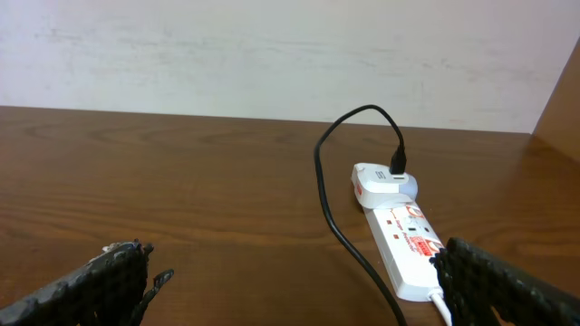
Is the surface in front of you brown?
Yes, the surface is brown.
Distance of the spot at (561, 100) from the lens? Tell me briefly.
596 millimetres.
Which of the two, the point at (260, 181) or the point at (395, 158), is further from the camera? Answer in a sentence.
The point at (260, 181) is the farther one.
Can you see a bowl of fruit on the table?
No, there isn't one.
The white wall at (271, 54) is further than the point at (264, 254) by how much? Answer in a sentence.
It's 248 millimetres deeper.
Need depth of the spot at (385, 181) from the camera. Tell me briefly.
Roughly 347 millimetres.
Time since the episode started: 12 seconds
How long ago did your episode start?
It started 12 seconds ago.
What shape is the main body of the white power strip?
A long rectangular bar
